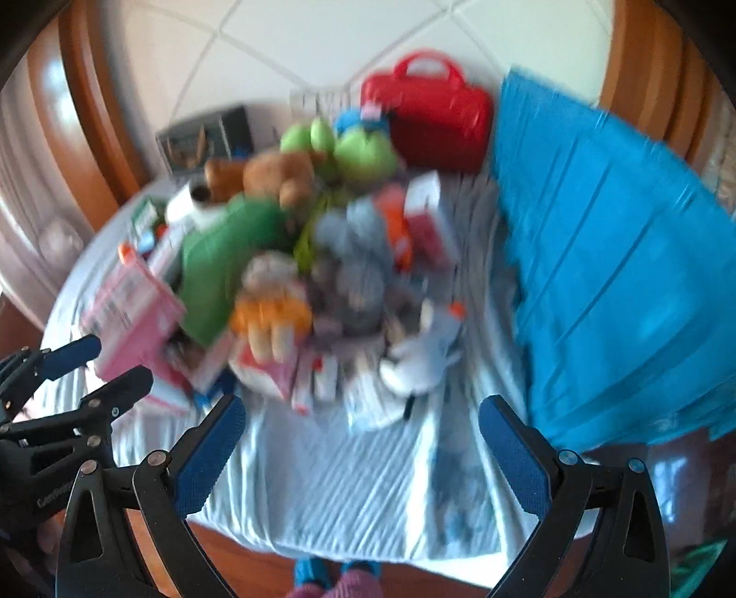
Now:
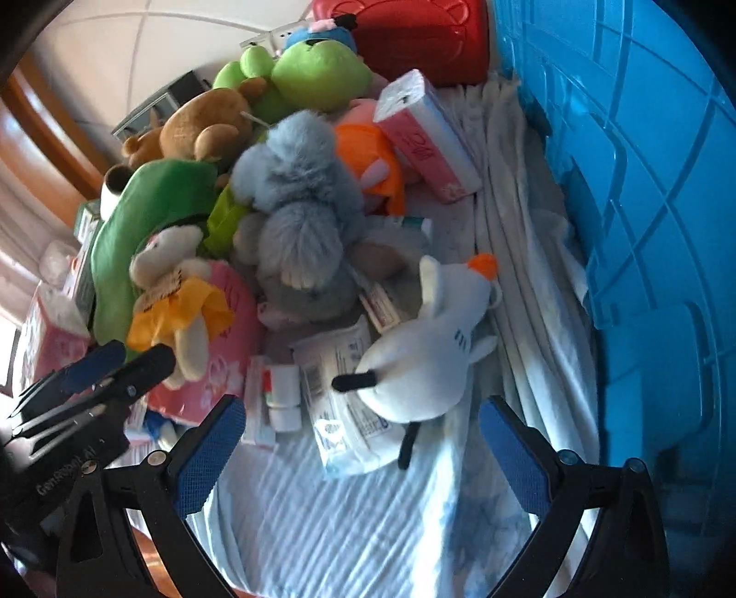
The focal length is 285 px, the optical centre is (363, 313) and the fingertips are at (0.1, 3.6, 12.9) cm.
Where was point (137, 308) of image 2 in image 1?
[243, 304]
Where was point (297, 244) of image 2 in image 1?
[363, 285]
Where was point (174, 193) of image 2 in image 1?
[267, 227]
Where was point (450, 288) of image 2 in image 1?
[438, 319]
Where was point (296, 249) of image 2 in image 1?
[362, 287]
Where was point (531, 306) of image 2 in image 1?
[484, 337]
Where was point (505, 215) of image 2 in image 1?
[473, 282]
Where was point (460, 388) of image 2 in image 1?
[439, 378]
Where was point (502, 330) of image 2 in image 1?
[465, 349]
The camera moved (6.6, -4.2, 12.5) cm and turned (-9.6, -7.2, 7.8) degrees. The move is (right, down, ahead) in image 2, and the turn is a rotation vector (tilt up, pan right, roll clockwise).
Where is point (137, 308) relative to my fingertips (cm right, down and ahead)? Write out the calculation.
Match in image 1: (243, 304)
Lens distortion: too large to triangulate
Depth ≈ 14.4 cm
Right of the camera ≈ -14.9 cm
Down from the camera ≈ -0.3 cm
Offset = (right, down, depth) - fingertips = (-14.9, -0.3, 14.4) - (0.1, 3.6, 12.9) = (-15.0, -3.9, 1.5) cm
Would closing now pinch that exact spot? no
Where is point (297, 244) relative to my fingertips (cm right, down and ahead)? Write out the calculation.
Match in image 1: (363, 285)
Lens distortion: small
Without the rotation = (363, 285) rotated by (9.6, 7.2, -7.8) degrees = (392, 233)
Parallax in x = 392 - 297 = 95 px
Pixels from centre = 392 - 363 = 29 px
Depth = (focal length * move right - pixels from centre * move ahead) / parallax = (285 * 6.6 - 29 * 12.5) / 95 = (1881 - 362.5) / 95 = 1518.5 / 95 = 16.0 cm
Right of the camera ≈ -3.8 cm
Down from the camera ≈ -4.0 cm
Offset = (right, down, depth) - fingertips = (-3.8, -4.0, 16.0) - (0.1, 3.6, 12.9) = (-3.9, -7.6, 3.1) cm
Would closing now pinch that exact spot? no
